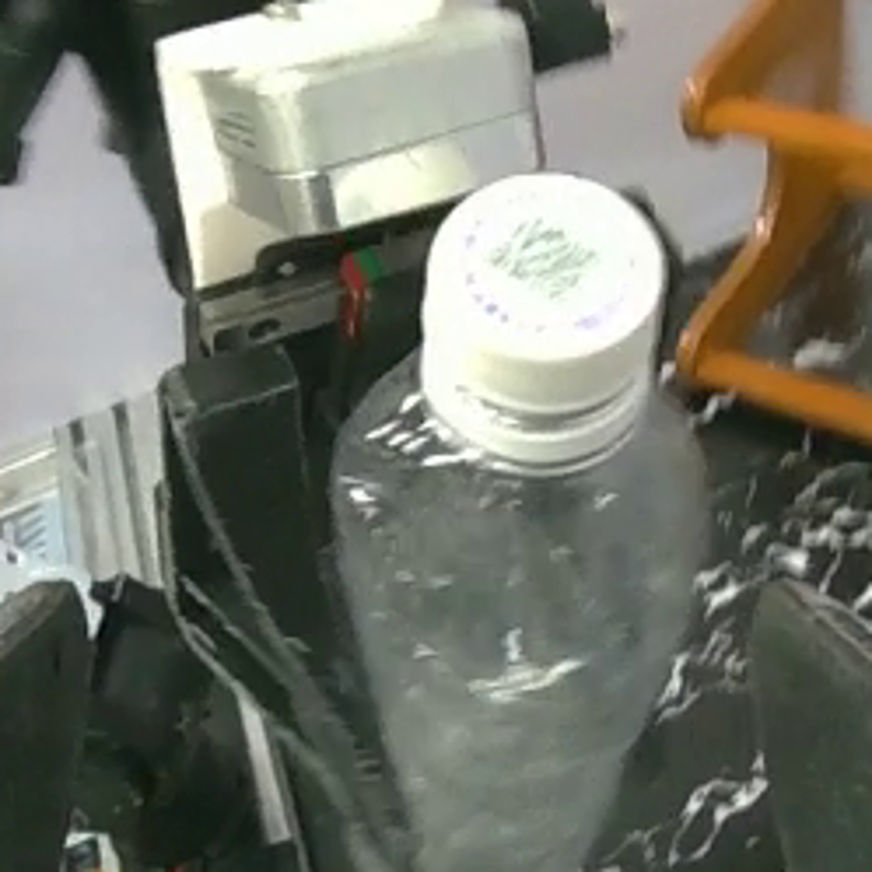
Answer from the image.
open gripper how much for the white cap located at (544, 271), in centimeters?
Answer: 2.8
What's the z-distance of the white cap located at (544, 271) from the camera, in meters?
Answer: 0.170
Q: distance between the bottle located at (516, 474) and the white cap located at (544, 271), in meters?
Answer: 0.030
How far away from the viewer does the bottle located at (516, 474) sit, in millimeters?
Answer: 185
